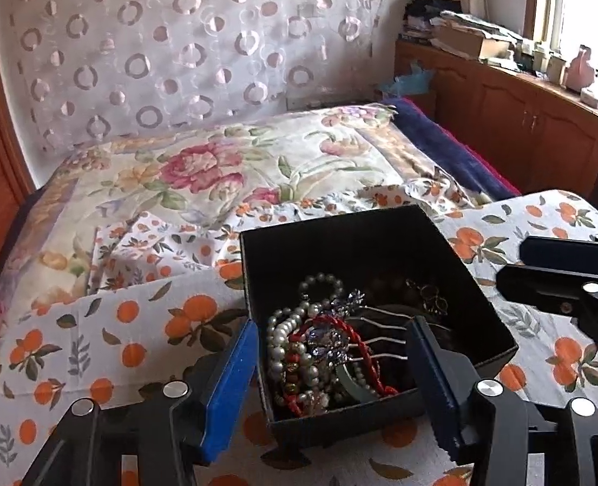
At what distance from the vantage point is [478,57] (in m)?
1.281

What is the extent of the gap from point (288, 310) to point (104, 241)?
0.688 metres

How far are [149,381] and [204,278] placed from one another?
0.096m

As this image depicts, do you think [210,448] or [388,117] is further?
[388,117]

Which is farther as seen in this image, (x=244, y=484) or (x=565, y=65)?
(x=565, y=65)

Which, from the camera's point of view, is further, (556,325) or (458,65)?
(458,65)

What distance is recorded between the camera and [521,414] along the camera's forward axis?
0.055 m

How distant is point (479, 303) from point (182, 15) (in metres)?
1.937

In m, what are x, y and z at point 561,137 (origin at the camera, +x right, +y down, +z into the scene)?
(1.040, -0.431, 0.979)

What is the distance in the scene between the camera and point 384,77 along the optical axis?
1959mm

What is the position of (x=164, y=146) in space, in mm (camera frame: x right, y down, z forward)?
(-506, -351, 1131)

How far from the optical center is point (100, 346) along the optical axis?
21.5 centimetres

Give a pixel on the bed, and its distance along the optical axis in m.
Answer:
(442, 484), 0.133 m

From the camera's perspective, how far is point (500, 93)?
1.222 m

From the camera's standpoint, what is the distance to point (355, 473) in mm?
147

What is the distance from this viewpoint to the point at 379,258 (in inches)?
9.38

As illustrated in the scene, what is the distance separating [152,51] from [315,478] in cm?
197.8

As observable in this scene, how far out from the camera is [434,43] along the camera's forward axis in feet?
5.128

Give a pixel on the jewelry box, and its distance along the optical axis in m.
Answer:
(488,324), 0.156 m
